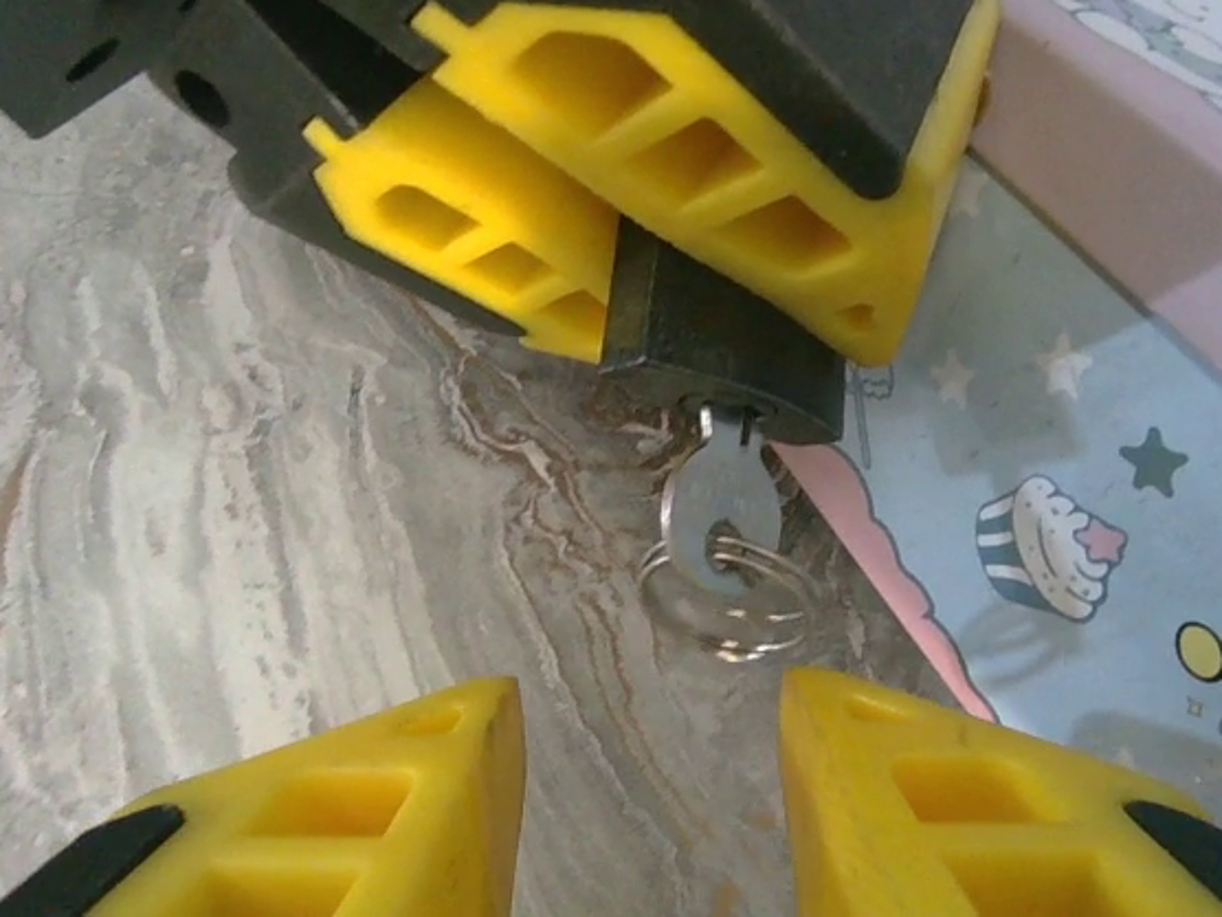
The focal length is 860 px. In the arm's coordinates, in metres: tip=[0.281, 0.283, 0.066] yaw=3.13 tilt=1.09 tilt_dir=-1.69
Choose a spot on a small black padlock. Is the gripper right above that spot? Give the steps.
Small black padlock: pixel (719, 337)
Spot straight below the gripper: (596, 805)
Offset right in the image ≈ 0.002 m
Offset up in the image ≈ 0.029 m
Image right, in the arm's axes = (cos(yaw), sin(yaw)) = (cos(3.13), sin(3.13)) = (-1.000, 0.012)
Image up, in the arm's axes = (-sin(yaw), cos(yaw)) = (-0.012, -1.000)
Move = offset right × image right + offset up × image up = 0.002 × (-1.000, 0.012) + 0.029 × (-0.012, -1.000) = (-0.002, -0.029) m
New position = tip + move = (0.281, 0.283) + (-0.002, -0.029) = (0.279, 0.254) m
Distance to move = √((-0.002)² + (-0.029)²) = 0.029 m
Lined up (within 0.02 m)? 0.029 ≥ 0.02, so no
